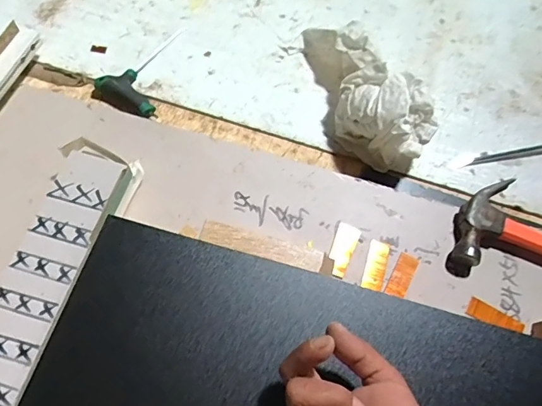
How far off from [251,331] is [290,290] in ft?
0.148

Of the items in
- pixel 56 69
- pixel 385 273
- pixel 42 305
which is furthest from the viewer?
pixel 56 69

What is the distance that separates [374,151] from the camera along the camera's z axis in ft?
1.529

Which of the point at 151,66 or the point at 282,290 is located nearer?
the point at 282,290

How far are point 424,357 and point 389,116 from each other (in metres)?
0.219

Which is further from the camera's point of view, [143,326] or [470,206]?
[470,206]

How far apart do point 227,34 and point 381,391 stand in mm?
429

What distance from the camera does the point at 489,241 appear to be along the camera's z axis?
0.429 m

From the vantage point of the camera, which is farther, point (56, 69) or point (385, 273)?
point (56, 69)

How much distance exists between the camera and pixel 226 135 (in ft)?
1.573

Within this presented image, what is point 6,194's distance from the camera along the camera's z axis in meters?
0.409

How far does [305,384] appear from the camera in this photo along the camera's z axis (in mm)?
278

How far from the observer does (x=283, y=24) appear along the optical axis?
544 mm

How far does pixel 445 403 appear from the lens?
34.3 centimetres

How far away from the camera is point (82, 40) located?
1.670 feet

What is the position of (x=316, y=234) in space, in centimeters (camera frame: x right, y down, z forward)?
(4.3, 3.1, 42.0)

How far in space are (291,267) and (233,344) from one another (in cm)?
7.7

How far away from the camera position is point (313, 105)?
50.2cm

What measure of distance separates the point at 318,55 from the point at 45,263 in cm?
36.5

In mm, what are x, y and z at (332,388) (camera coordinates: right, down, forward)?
(39, 118, 278)

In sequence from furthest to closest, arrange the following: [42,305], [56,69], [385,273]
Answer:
[56,69] → [385,273] → [42,305]

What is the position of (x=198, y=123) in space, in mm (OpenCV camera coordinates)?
(-80, -88, 482)

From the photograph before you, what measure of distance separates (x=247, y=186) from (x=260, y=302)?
4.93 inches
